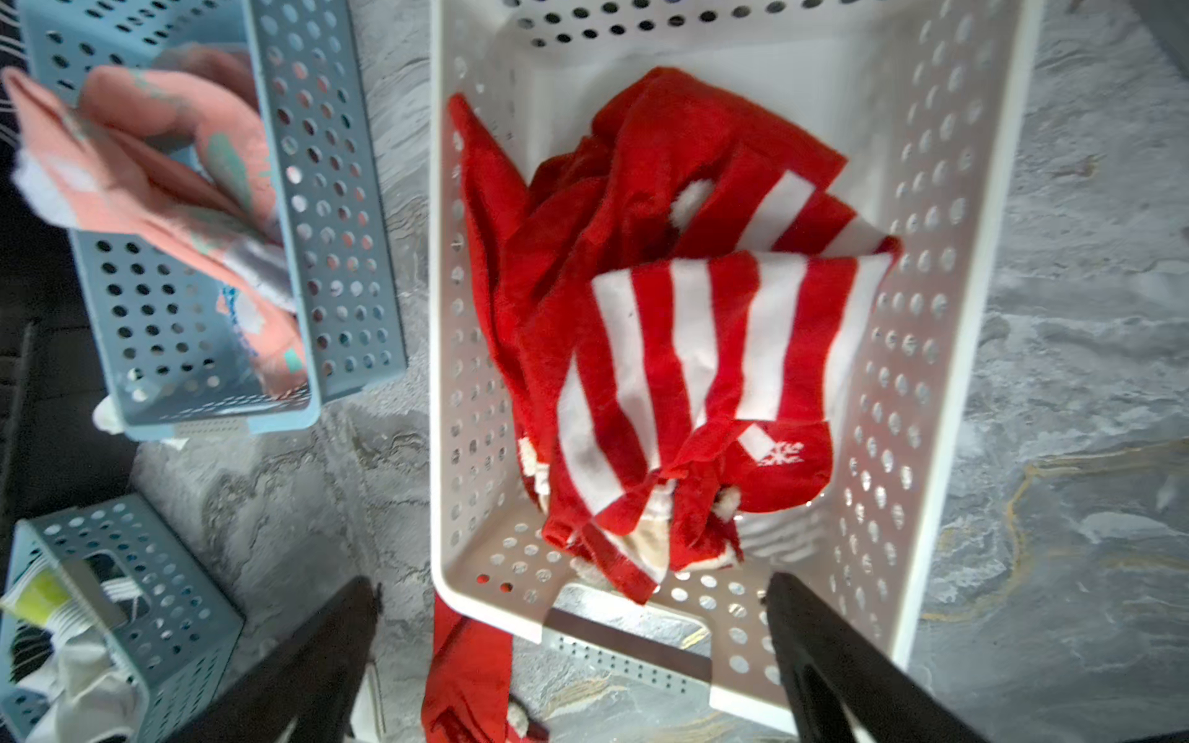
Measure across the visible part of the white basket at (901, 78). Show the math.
Physical span: about 21.0 cm
Edges: (431, 365), (971, 365)
Span in pixels = 971 - 431 = 540 px
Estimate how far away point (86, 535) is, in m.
0.403
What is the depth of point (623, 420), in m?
0.161
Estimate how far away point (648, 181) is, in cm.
16.1
